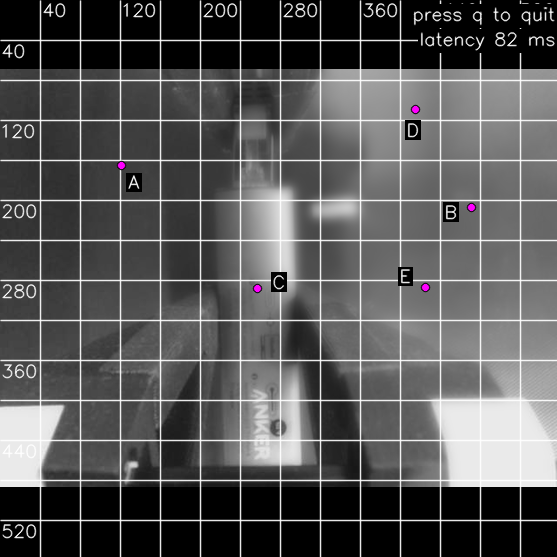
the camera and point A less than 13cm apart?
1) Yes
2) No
2)
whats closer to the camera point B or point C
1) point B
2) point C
2)
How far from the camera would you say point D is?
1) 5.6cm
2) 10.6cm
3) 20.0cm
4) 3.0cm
3)
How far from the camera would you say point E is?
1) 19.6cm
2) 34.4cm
1)
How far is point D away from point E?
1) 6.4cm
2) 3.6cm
1)
